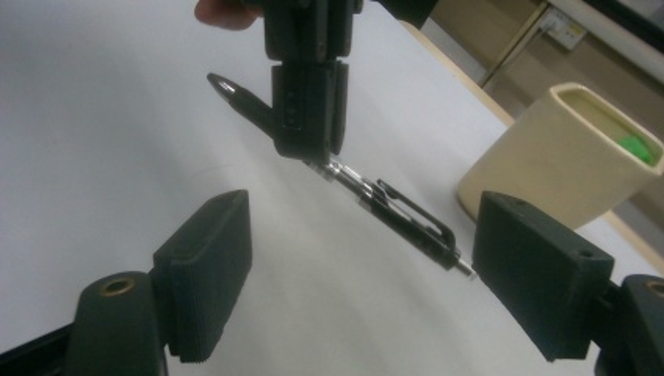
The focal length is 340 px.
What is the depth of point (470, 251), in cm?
26.1
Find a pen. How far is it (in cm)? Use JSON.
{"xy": [429, 237], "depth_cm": 14.9}
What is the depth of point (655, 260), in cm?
41.2
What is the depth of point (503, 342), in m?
0.218
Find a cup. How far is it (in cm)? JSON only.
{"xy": [575, 159], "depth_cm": 21.5}
